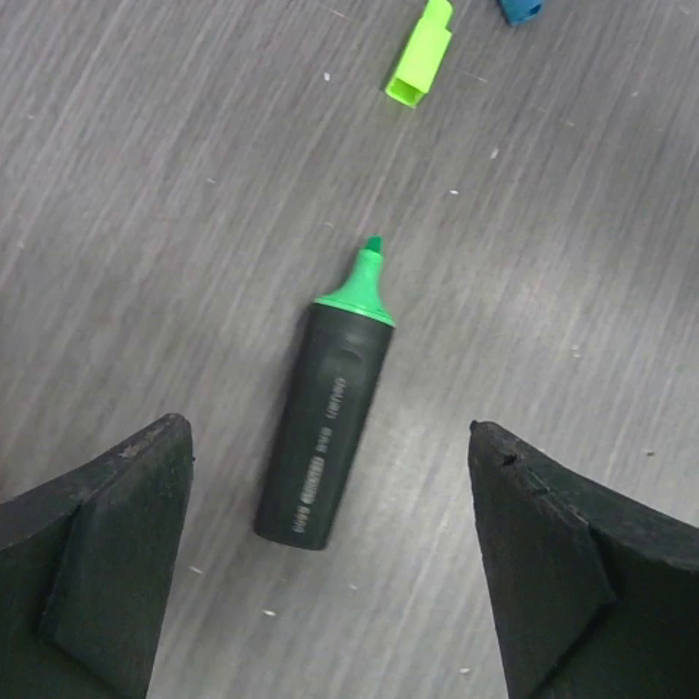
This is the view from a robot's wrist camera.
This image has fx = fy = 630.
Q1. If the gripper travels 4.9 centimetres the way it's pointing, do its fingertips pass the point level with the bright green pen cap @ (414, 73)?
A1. nope

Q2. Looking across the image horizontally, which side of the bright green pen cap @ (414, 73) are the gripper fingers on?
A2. left

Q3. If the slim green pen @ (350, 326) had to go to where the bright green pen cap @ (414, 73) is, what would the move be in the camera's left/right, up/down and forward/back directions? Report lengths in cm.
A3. 2.1 right, then 8.3 up, then 1.5 forward

